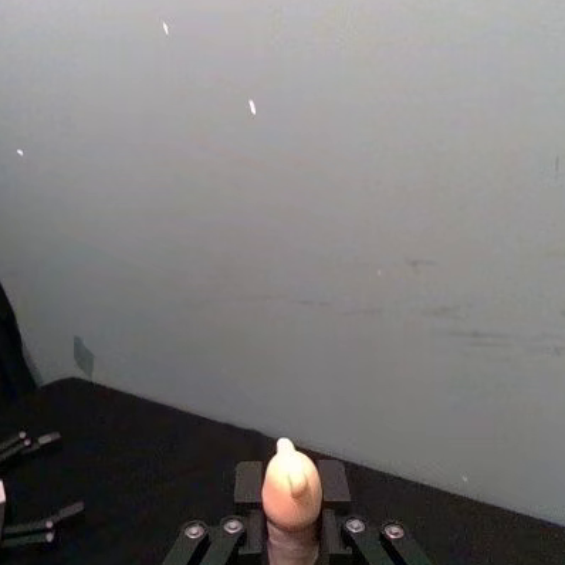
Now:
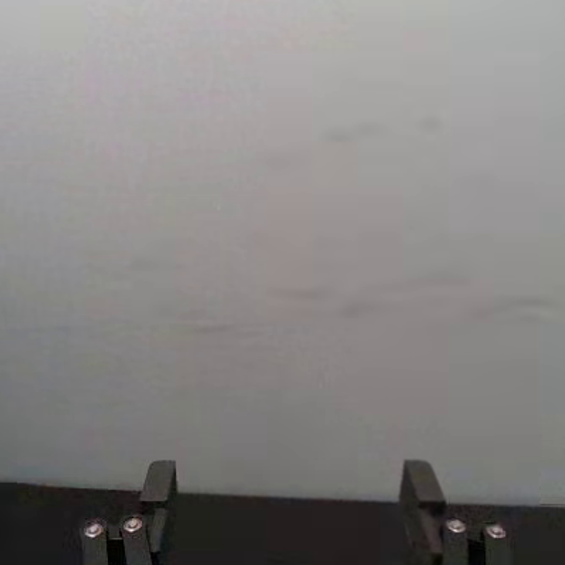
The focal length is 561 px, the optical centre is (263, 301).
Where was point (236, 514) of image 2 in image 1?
[474, 520]
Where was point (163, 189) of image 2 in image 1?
[452, 193]
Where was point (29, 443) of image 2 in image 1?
[277, 403]
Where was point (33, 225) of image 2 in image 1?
[312, 212]
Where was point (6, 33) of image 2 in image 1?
[314, 31]
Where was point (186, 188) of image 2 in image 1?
[478, 194]
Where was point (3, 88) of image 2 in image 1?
[303, 84]
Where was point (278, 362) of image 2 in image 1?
[550, 383]
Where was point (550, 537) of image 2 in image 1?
out of view
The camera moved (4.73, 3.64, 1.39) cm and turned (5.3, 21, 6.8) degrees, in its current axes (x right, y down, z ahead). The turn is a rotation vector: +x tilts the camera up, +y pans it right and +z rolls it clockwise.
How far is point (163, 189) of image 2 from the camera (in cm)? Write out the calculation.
Same point in image 1: (452, 193)
Lens distortion: small
Without the rotation = (452, 193) rotated by (-5.3, -21, -6.8) degrees = (229, 242)
Parallax in x = 229 − 163 = 66 px
Pixels from centre = 229 − 263 = -34 px
Depth = (focal length × move right − pixels from centre × move ahead) / parallax = (561 × 4.73 − (-34) × 1.39) / 66 = (2653.53 − (-47.26)) / 66 = 2700.79 / 66 = 40.9 cm
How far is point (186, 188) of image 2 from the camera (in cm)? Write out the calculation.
Same point in image 1: (478, 194)
Lens distortion: small
Without the rotation = (478, 194) rotated by (-5.3, -21, -6.8) degrees = (252, 241)
Parallax in x = 252 − 186 = 66 px
Pixels from centre = 252 − 263 = -11 px
Depth = (focal length × move right − pixels from centre × move ahead) / parallax = (561 × 4.73 − (-11) × 1.39) / 66 = (2653.53 − (-15.29)) / 66 = 2668.82 / 66 = 40.4 cm
